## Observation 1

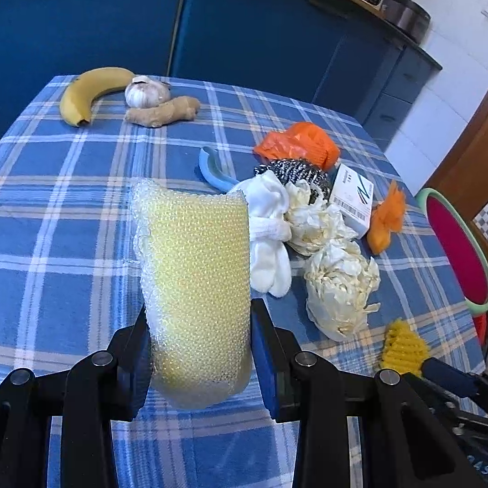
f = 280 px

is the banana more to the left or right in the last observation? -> left
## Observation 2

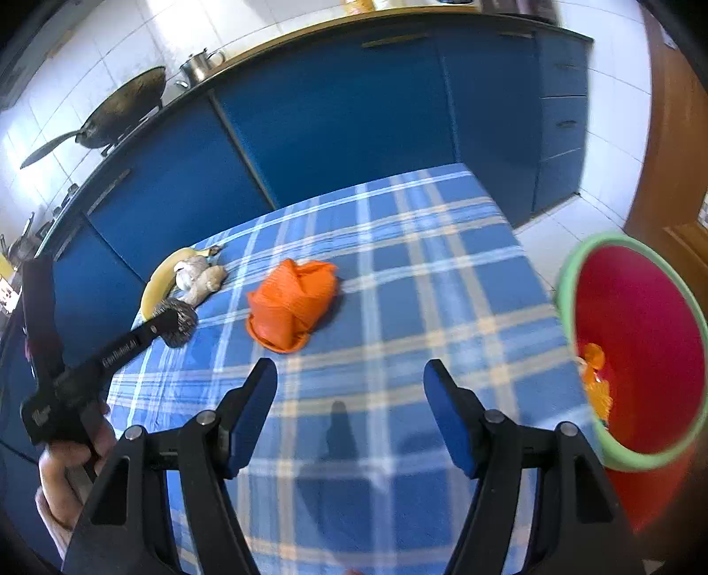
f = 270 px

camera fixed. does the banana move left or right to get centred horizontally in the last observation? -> right
